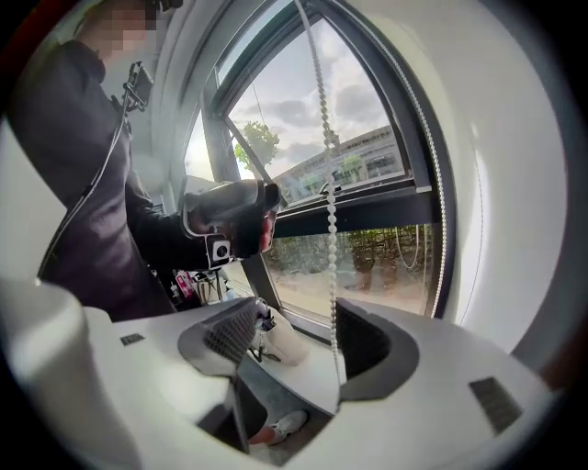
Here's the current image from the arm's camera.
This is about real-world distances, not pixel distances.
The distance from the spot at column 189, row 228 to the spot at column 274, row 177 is 809 millimeters.
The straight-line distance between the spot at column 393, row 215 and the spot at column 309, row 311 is 868 millimeters.
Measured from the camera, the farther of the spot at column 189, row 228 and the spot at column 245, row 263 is the spot at column 245, row 263.
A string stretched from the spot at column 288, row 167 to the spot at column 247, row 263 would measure 642 millimeters.
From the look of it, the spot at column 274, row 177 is 888 millimeters from the camera.
